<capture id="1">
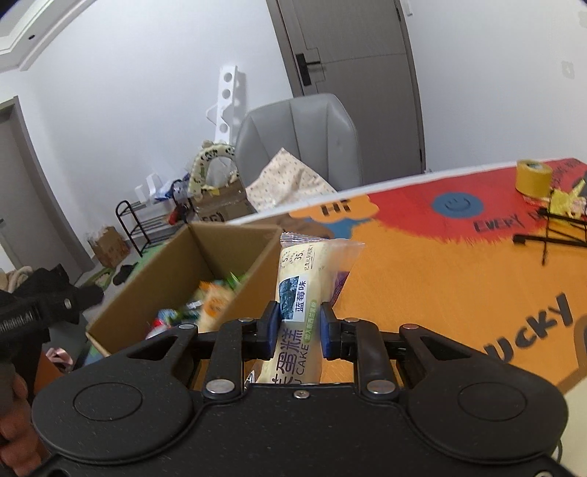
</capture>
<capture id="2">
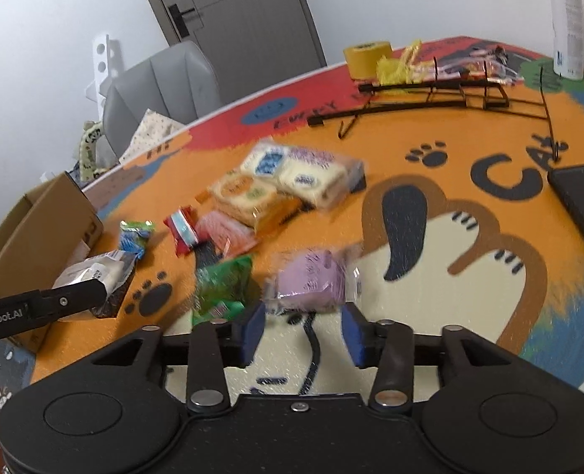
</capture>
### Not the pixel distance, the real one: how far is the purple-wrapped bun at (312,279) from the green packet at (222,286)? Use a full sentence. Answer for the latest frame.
The real-world distance between the purple-wrapped bun at (312,279) and the green packet at (222,286) is approximately 0.06 m.

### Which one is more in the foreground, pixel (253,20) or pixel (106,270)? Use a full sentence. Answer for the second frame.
Between pixel (253,20) and pixel (106,270), the one that comes first in depth is pixel (106,270).

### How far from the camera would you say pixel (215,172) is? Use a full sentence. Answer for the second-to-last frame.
Pixel (215,172) lies at roughly 1.68 m from the camera.

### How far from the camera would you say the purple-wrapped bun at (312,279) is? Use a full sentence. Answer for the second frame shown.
The distance between the lens and the purple-wrapped bun at (312,279) is 0.18 m.

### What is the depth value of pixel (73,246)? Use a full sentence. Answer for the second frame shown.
Pixel (73,246) has a depth from the camera of 0.32 m.

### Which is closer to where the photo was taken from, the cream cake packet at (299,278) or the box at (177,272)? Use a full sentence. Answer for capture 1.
In the depth comparison of the cream cake packet at (299,278) and the box at (177,272), the closer one is the cream cake packet.

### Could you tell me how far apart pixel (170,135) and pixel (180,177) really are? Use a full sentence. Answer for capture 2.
The segment joining pixel (170,135) and pixel (180,177) has a length of 0.23 m.

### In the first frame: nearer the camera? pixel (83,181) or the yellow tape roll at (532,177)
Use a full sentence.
Comparing pixel (83,181) with the yellow tape roll at (532,177), the nearer to the camera is the yellow tape roll at (532,177).

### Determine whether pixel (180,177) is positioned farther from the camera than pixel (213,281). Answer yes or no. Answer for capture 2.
yes

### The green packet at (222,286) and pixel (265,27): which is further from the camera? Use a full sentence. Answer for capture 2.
Comparing pixel (265,27) and the green packet at (222,286), the more distant object is pixel (265,27).

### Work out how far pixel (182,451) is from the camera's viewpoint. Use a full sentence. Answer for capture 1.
The distance from the camera to pixel (182,451) is 0.04 m.

